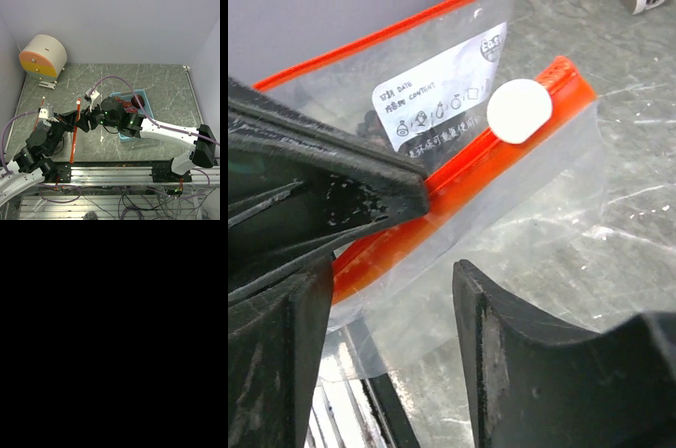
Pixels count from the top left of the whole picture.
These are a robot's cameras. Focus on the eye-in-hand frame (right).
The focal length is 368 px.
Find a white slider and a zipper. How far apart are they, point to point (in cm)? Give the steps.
White slider: pixel (518, 111), depth ~ 9.2 cm
Zipper: pixel (474, 168), depth ~ 10.5 cm
Offset across the image ~ 1.5 cm
Depth offset = 10.5 - 9.2 = 1.3 cm
Distance = sqrt(offset across the image**2 + depth offset**2) = sqrt(1.5**2 + 1.3**2) = 2.0 cm
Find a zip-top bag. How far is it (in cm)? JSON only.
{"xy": [419, 84], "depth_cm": 31.1}
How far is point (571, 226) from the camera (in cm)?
37.4
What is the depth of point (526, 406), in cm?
6.6
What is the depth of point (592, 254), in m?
0.358
